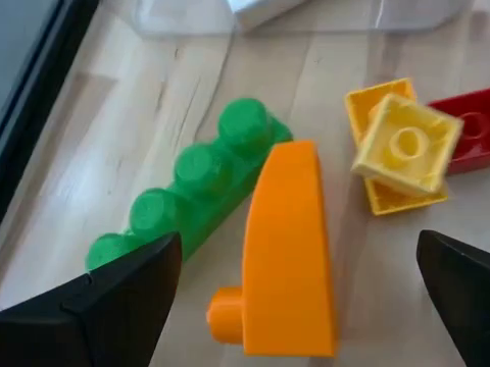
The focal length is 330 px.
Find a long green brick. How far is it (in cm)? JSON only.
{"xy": [187, 184], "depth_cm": 15.9}
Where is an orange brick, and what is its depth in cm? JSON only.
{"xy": [289, 259], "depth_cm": 14.1}
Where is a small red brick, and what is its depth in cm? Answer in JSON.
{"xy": [478, 128], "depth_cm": 14.7}
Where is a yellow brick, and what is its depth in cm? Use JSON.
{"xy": [406, 143], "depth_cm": 13.3}
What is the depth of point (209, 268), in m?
0.18
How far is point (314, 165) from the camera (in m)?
0.15
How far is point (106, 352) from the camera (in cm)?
6.7
